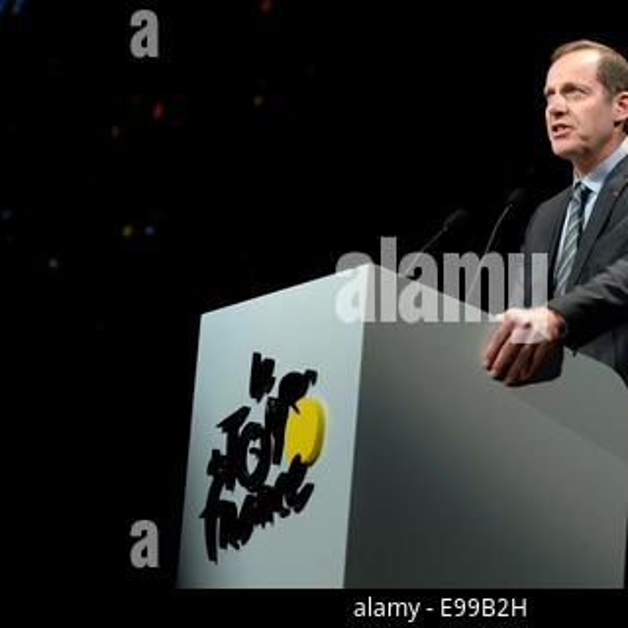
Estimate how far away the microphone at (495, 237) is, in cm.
613.8
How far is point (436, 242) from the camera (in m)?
6.066
